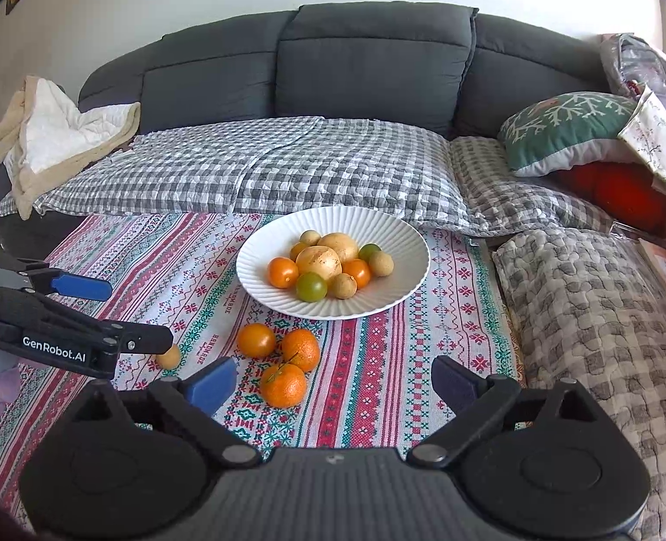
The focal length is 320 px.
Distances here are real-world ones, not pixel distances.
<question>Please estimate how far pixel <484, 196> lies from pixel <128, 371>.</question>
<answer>Roughly 21.3 inches.</answer>
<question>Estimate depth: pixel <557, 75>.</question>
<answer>Roughly 24.6 inches.</answer>
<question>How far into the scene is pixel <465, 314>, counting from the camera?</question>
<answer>Roughly 12.8 inches.</answer>
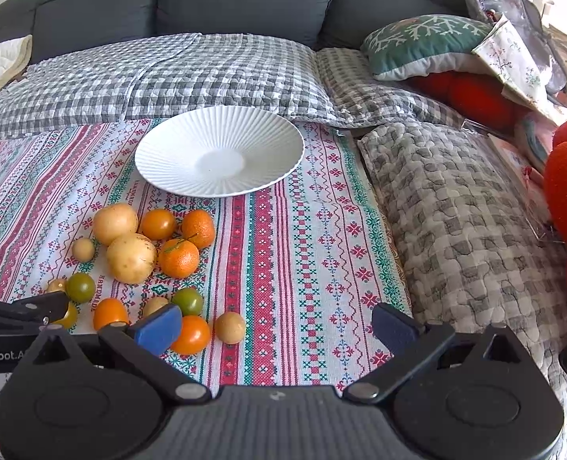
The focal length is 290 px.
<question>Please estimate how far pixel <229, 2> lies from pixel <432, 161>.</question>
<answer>Roughly 31.1 inches.</answer>
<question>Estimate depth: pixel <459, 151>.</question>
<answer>Roughly 13.7 inches.</answer>
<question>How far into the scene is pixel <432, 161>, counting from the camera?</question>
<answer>Roughly 13.1 inches.</answer>
